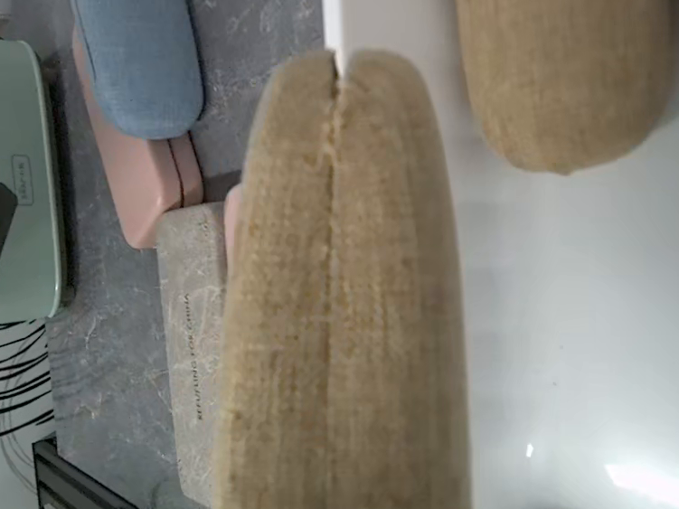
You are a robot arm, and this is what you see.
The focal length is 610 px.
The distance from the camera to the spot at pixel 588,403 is 20.3 centimetres.
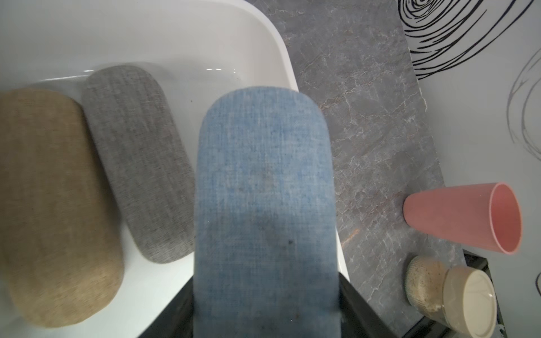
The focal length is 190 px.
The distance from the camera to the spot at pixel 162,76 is 19.2 centimetres.
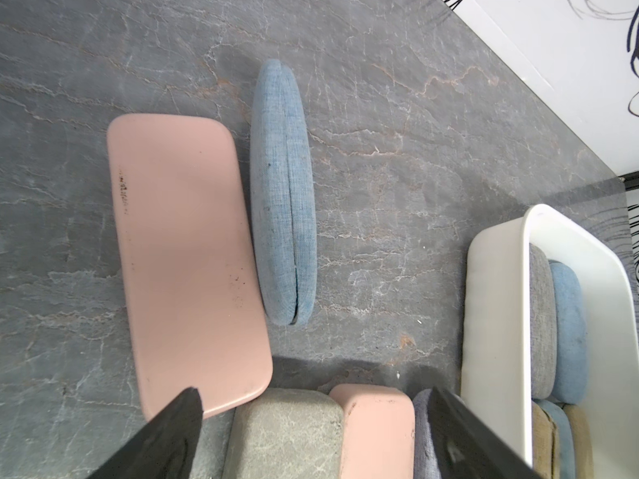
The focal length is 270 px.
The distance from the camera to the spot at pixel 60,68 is 16.4 centimetres.
